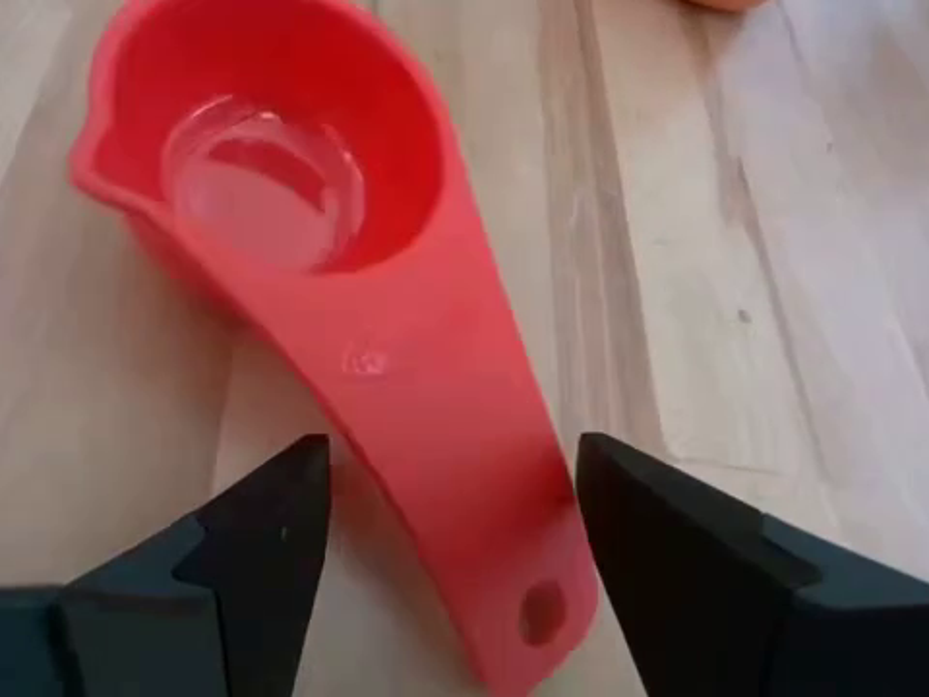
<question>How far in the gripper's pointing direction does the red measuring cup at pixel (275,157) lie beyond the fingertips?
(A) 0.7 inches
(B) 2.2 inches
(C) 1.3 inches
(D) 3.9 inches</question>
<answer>C</answer>
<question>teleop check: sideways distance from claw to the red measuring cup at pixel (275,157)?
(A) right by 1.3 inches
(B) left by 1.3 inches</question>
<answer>B</answer>
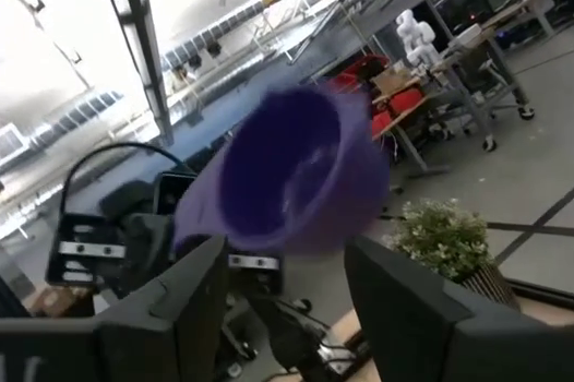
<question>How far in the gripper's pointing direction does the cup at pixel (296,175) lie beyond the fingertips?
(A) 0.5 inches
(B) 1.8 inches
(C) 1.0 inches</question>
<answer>B</answer>
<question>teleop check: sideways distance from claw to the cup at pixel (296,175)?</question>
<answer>Right by 0.3 inches.</answer>
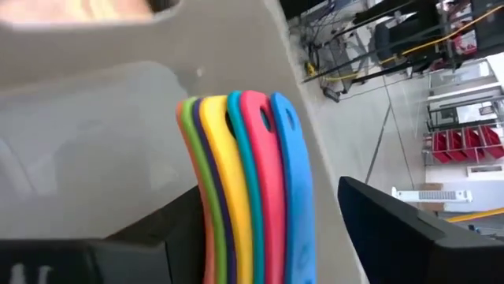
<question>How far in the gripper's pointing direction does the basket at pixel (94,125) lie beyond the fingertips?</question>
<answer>0.7 inches.</answer>
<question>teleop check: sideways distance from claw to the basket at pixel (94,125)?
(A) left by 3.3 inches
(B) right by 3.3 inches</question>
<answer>A</answer>
